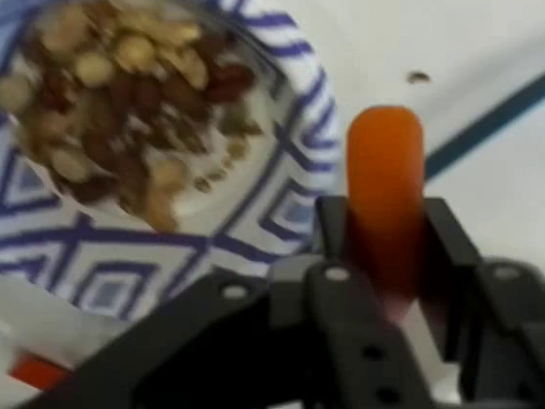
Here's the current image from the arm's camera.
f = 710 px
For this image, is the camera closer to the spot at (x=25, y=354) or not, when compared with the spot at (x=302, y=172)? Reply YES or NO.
NO
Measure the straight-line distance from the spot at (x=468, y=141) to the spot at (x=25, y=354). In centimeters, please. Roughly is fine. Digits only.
24
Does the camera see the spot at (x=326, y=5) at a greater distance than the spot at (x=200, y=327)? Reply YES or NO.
YES
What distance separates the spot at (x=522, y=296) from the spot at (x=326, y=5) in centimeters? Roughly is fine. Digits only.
16
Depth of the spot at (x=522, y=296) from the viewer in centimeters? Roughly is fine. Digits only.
12
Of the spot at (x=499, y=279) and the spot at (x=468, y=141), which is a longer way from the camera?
spot at (x=468, y=141)
